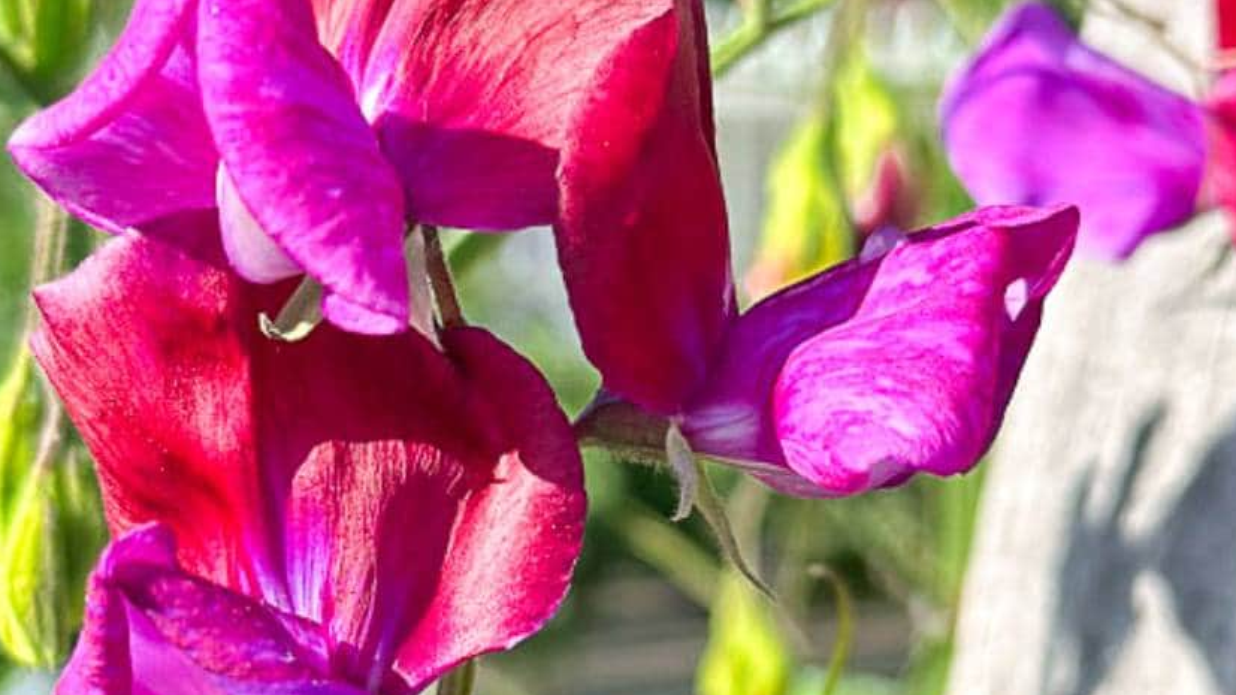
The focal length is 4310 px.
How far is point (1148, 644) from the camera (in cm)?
40.3
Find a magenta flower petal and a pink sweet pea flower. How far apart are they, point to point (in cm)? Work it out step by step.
Magenta flower petal: at (323, 459), depth ≈ 28.7 cm
Pink sweet pea flower: at (371, 38), depth ≈ 29.2 cm
Gap across the image ≈ 2.9 cm
Depth gap = 29.2 − 28.7 = 0.5 cm
Straight-line distance = √(gap across the image² + depth gap²) = √(2.9² + 0.5²) = 2.9 cm
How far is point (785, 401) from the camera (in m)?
0.293
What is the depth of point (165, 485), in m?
0.289
